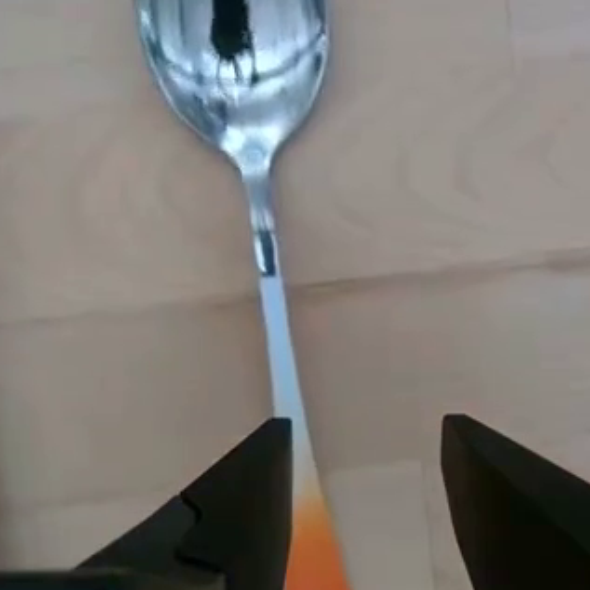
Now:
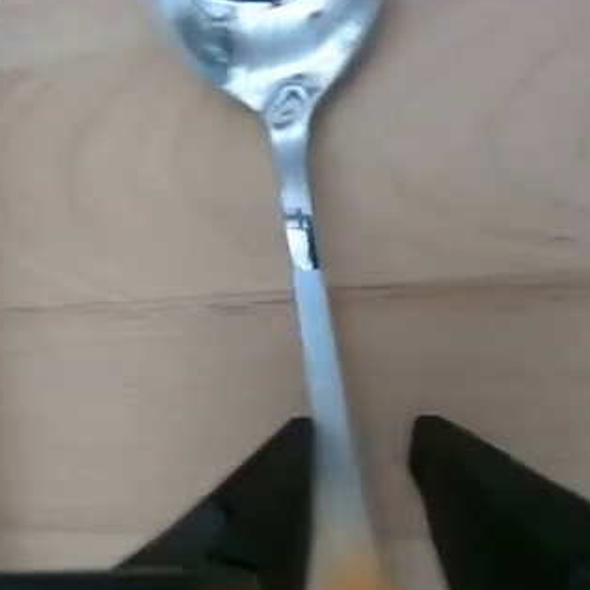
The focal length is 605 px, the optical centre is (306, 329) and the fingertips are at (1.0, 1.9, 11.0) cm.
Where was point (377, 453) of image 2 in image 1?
[324, 418]
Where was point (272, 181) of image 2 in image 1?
[243, 209]
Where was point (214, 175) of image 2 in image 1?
[196, 205]
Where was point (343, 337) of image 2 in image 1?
[296, 328]
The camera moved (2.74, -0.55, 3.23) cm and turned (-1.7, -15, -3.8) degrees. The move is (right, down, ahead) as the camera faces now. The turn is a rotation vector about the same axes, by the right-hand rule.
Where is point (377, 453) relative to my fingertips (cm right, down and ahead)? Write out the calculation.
Match in image 1: (324, 418)
Lens distortion: small
Corrected for the turn = (324, 418) rotated by (1.7, 15, 3.8) degrees = (481, 409)
Disparity in x = 481 − 377 = 104 px
Pixels from centre = 481 − 306 = 175 px
Depth = (focal length × move right − pixels from centre × move ahead) ÷ disparity = (605 × 2.74 − 175 × 3.23) ÷ 104 = (1657.7 − 565.25) ÷ 104 = 1092.45 ÷ 104 = 10.5 cm
Right of the camera = (x − centre x) × depth ÷ focal length = (377 − 306) × 10.5 ÷ 605 = 1.2 cm
Down from the camera = (y − centre y) × depth ÷ focal length = (453 − 329) × 10.5 ÷ 605 = 2.2 cm
Offset = (right, down, depth) − fingertips = (1.2, 2.2, 10.5) − (1.0, 1.9, 11.0) = (0.2, 0.3, -0.5) cm
Is that point where the fingertips would close? yes
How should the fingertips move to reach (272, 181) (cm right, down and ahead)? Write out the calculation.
Match in image 1: (243, 209)
Lens distortion: small
Corrected for the turn = (243, 209) rotated by (1.7, 15, 3.8) degrees = (411, 190)
Disparity in x = 411 − 272 = 139 px
Pixels from centre = 411 − 306 = 105 px
Depth = (focal length × move right − pixels from centre × move ahead) ÷ disparity = (605 × 2.74 − 105 × 3.23) ÷ 139 = (1657.7 − 339.15) ÷ 139 = 1318.55 ÷ 139 = 9.5 cm
Right of the camera = (x − centre x) × depth ÷ focal length = (272 − 306) × 9.5 ÷ 605 = -0.5 cm
Down from the camera = (y − centre y) × depth ÷ focal length = (181 − 329) × 9.5 ÷ 605 = -2.3 cm
Offset = (right, down, depth) − fingertips = (-0.5, -2.3, 9.5) − (1.0, 1.9, 11.0) = (-1.5, -4.2, -1.5) cm
Is that point where the fingertips would close? no
